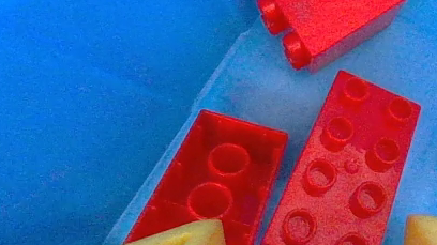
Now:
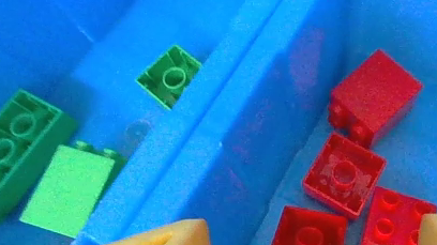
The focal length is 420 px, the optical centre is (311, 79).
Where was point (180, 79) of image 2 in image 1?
out of view
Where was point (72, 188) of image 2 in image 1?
out of view
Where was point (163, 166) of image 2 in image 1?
out of view
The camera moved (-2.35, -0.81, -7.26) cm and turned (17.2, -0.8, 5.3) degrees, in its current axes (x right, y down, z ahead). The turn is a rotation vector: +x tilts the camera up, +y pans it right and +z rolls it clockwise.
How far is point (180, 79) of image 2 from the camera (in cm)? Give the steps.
Same point in image 1: out of view, so can't triangulate
Depth ≈ 23.9 cm
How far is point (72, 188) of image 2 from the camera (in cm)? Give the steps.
Same point in image 1: out of view, so can't triangulate
Depth ≈ 19.8 cm
